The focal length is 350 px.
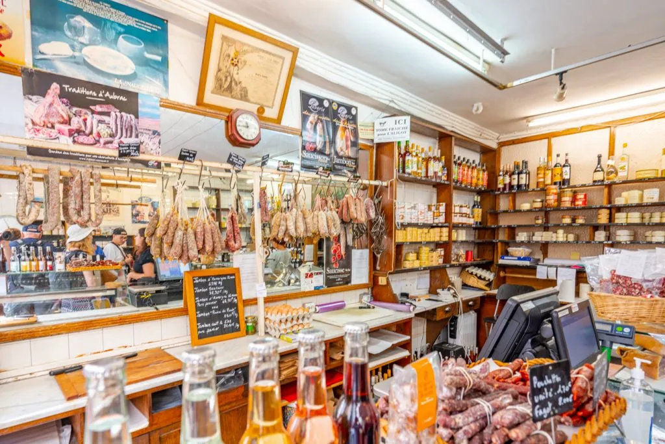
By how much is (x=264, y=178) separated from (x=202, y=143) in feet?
1.74

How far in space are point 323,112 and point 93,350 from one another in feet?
8.11

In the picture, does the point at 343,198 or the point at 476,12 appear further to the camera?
the point at 343,198

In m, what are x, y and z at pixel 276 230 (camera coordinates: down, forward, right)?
(0.06, 2.64, -0.41)

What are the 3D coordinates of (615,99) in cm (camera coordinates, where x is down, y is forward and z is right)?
(-144, 415, 332)

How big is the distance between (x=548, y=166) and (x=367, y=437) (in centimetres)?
514

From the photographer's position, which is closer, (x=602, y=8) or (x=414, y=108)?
(x=602, y=8)

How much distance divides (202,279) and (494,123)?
4.47 meters

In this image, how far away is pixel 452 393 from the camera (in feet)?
3.20

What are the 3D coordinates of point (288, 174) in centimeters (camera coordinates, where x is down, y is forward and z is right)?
(-37, 278, -34)

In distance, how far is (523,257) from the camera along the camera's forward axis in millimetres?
4848

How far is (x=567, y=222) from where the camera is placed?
457cm

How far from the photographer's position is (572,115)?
15.0 feet

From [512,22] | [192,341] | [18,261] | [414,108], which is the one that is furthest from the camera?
[414,108]

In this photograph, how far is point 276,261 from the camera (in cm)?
302

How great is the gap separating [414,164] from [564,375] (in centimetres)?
320

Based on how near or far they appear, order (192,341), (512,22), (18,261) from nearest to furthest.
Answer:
(18,261)
(192,341)
(512,22)

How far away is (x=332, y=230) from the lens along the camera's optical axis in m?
2.93

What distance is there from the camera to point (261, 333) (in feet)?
8.21

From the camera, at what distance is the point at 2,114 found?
1806 millimetres

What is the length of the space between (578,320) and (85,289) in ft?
8.52

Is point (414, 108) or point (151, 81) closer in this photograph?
point (151, 81)

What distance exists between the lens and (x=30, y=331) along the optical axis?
1.87 m
